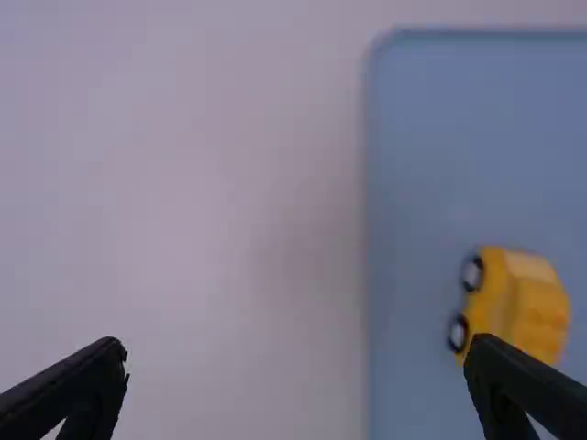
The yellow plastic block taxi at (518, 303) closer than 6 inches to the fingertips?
No.

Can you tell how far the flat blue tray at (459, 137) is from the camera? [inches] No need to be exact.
About 12 inches.

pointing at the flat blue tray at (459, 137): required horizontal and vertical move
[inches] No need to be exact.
Right 5 inches; up 0 inches.

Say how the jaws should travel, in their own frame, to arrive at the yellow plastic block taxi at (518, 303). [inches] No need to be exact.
Right 6 inches; down 3 inches; forward 5 inches.

